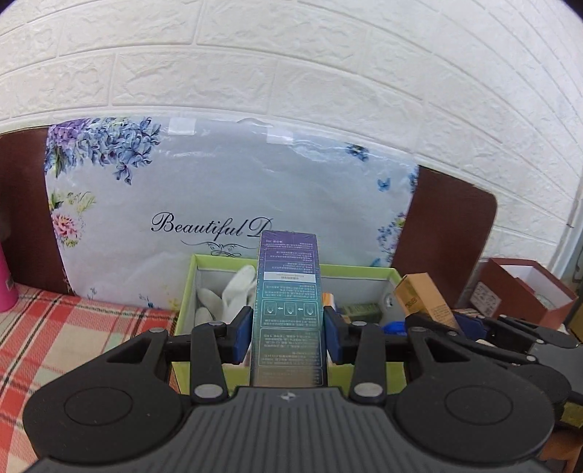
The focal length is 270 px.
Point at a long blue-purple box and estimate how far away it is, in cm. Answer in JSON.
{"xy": [288, 345], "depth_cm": 12.4}
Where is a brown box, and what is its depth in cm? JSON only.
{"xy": [515, 288], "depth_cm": 36.6}
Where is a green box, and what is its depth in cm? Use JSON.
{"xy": [361, 285], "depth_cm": 37.7}
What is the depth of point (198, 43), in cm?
22.8
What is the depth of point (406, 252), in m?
0.379
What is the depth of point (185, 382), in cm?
19.7
